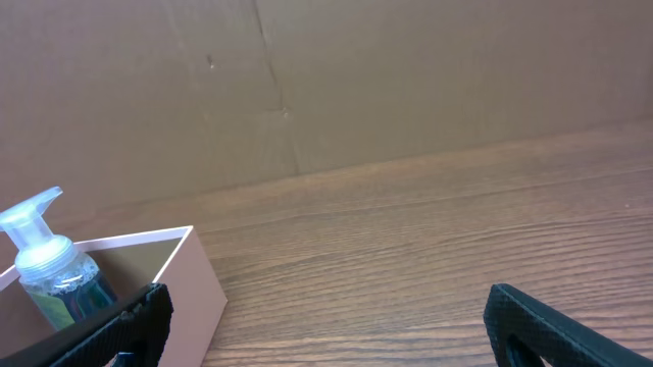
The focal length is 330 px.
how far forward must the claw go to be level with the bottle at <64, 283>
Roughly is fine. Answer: That'd be 15 cm.
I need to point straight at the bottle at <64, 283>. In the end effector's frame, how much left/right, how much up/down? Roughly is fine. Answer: It's 23 cm to the left and 13 cm down in the gripper's frame.
